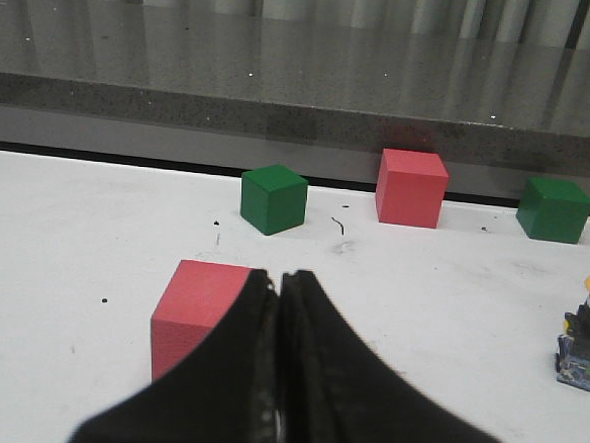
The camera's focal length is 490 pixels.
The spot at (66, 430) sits 28.6cm from the camera.
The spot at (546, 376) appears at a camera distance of 35.7cm.
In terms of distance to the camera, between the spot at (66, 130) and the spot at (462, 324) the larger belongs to the spot at (66, 130).
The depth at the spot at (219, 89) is 56.9cm.
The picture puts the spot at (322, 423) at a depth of 6.9cm.
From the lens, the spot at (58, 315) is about 36.5cm away.
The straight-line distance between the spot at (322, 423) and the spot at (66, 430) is 26.9cm.
